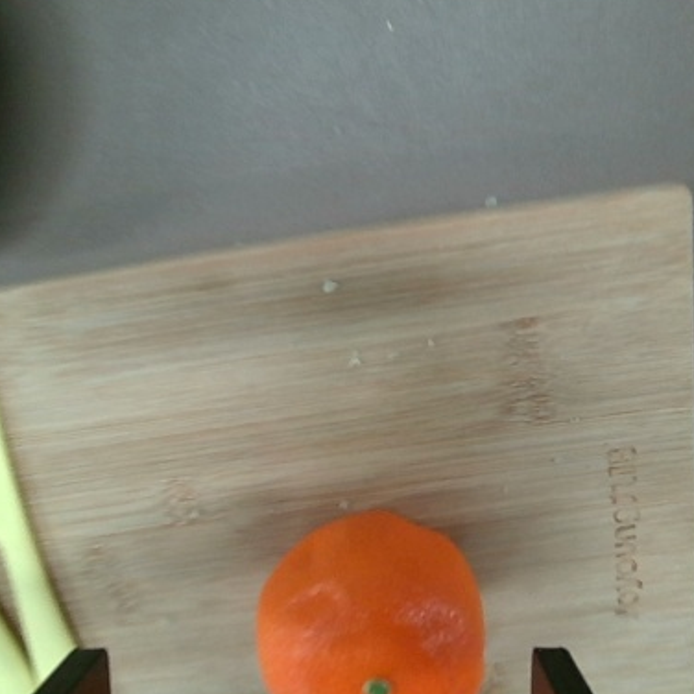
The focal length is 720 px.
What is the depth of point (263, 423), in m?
0.240
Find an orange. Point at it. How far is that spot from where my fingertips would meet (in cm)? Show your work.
Where the fingertips would meet: at (322, 664), depth ≈ 16.4 cm
Orange: at (370, 630), depth ≈ 20.0 cm
Ahead = object depth − fingertip depth = 20.0 − 16.4 = 3.6 cm
Right of the fingertips ≈ 1.1 cm
Down from the fingertips ≈ 0.4 cm
Total distance = √(ahead² + right² + down²) = √(3.6² + 1.1² + 0.4²) = 3.8 cm
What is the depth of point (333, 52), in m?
0.218
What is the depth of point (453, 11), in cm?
21.4
